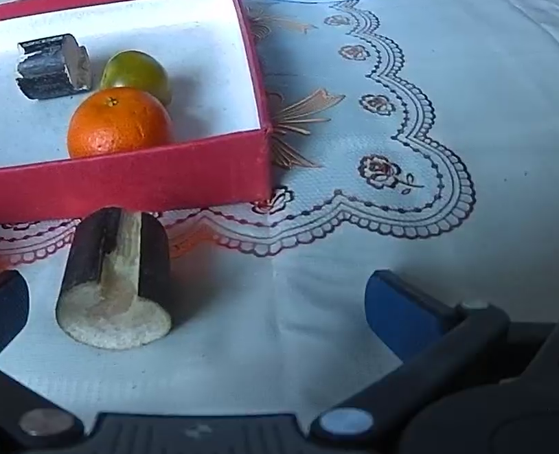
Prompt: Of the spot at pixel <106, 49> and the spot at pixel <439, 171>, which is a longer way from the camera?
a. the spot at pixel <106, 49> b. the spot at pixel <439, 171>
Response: a

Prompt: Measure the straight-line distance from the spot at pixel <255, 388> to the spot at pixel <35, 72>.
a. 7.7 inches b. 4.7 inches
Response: a

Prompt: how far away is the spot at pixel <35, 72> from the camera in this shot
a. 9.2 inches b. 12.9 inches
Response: a

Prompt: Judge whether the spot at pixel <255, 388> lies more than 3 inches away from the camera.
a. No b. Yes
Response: b

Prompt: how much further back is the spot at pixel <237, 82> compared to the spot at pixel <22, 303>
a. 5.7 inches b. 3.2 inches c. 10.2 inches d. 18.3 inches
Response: a

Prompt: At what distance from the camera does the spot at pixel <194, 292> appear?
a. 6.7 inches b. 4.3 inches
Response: a

